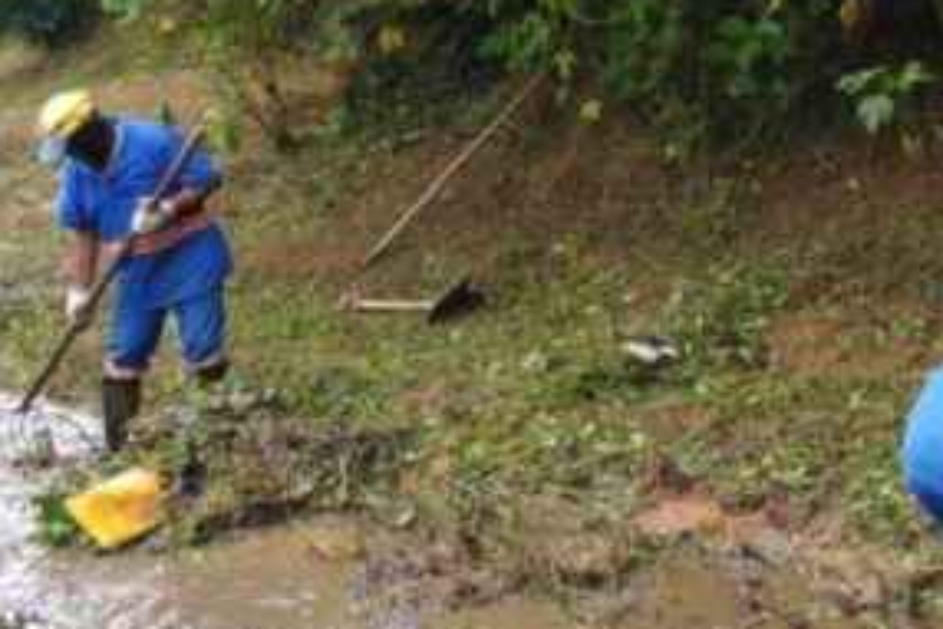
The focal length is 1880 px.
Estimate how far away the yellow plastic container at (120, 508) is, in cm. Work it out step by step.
Edge pixels: (76, 528), (165, 480)
Physical size ≈ 37.2 cm
Apparent size = √((165 - 76)² + (528 - 480)²) = 101 px
Distance from the camera = focal length × physical size / apparent size = 1880 × 37.2 / 101 = 692.4 cm
